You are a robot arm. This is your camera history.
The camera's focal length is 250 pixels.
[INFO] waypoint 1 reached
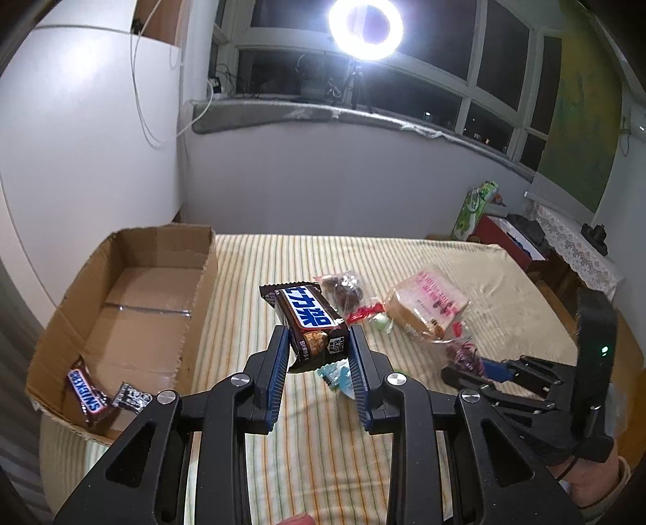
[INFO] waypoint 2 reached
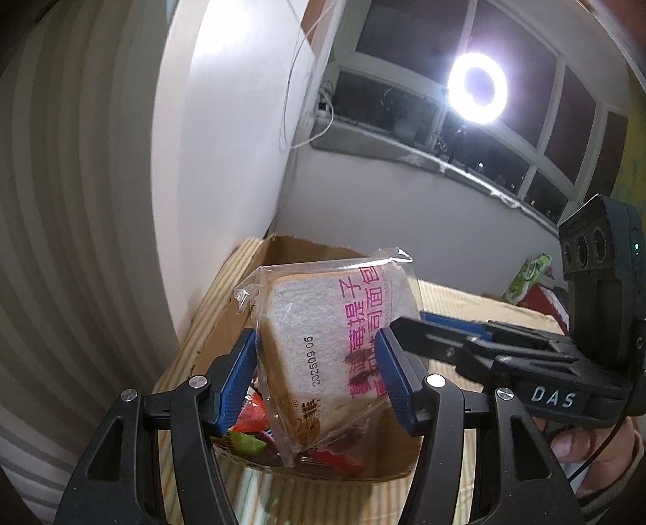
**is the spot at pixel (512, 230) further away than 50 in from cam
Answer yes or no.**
no

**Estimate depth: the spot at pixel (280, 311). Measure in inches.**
4.0 in

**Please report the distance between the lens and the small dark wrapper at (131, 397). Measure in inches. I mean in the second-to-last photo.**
5.9 in

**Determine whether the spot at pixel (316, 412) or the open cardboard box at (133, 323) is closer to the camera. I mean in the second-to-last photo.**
the spot at pixel (316, 412)

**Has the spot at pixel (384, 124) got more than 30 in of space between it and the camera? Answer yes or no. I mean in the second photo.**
yes

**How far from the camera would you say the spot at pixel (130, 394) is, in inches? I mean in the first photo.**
5.9 in

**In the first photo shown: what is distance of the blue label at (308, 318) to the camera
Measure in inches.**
4.6 in

